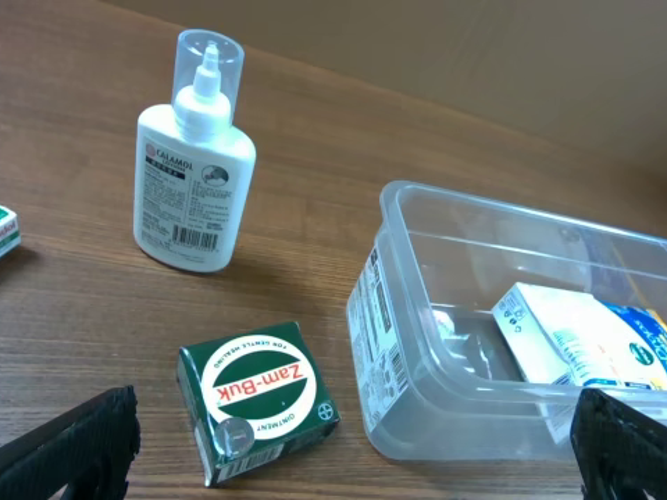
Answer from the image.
How far away from the viewer does the point at <278, 425> sit in mm? A rough figure will do. 210 millimetres.
Given the point at <474, 231> and the point at <388, 171>, return the one farther from the camera. The point at <388, 171>.
Could you work out the distance between the point at <614, 447> and the point at <498, 403> in mm? A rough figure will do. 116 millimetres.
Nearer to camera: the point at <541, 252>, or the point at <153, 82>? The point at <541, 252>.
